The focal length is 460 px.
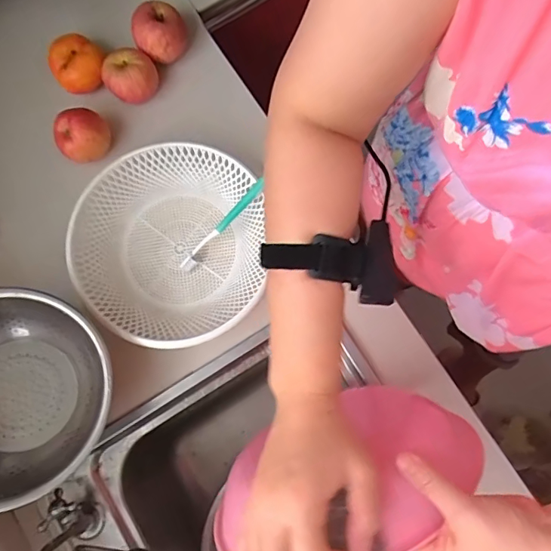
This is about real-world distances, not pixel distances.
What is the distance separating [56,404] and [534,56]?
1.929 ft

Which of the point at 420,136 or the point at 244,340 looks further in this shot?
the point at 244,340

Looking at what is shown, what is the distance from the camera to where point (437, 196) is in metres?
0.46

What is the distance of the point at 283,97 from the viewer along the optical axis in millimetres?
356

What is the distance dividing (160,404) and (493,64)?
509 mm

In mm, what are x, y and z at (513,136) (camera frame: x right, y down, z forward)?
(141, -82, 274)

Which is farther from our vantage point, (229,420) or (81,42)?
(229,420)

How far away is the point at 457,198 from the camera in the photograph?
447 mm

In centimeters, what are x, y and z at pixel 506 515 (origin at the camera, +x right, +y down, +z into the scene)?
(15.6, 16.2, 31.3)

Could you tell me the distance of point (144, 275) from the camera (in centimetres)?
62.8

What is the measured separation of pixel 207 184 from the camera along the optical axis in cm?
63.8

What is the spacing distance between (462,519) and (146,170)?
53.1 centimetres

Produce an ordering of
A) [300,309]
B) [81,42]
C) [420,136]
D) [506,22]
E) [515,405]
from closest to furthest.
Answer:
[506,22], [300,309], [420,136], [81,42], [515,405]

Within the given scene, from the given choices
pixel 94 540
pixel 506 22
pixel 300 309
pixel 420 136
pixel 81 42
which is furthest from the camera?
pixel 81 42

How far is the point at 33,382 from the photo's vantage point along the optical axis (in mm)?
574

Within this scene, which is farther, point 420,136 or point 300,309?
point 420,136

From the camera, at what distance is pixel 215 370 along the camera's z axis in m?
0.59

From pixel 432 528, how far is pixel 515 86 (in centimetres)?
30.0

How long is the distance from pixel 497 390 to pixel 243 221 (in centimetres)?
103.3

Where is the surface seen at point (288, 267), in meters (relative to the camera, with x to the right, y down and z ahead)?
(0.011, -0.006, 0.374)

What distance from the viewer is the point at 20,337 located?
0.57m

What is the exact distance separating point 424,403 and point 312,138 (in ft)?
0.96

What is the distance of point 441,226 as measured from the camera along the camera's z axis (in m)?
0.49
